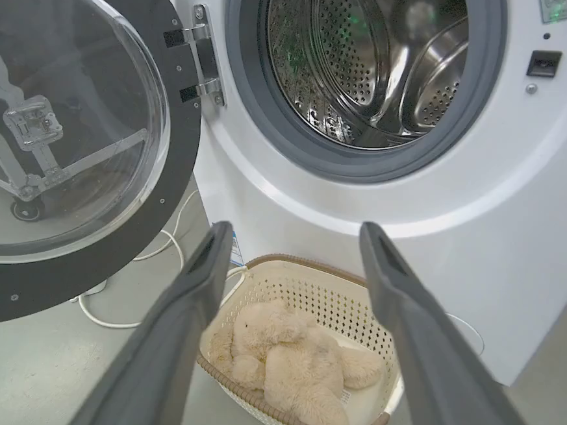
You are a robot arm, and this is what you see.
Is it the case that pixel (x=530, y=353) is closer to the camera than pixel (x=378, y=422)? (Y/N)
N
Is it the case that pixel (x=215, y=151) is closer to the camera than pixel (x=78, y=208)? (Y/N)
N
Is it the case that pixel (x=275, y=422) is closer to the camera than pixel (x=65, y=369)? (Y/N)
Y
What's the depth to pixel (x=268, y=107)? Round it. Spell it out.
forty-nine centimetres
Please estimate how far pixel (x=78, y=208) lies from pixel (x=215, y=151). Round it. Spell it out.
twenty-four centimetres
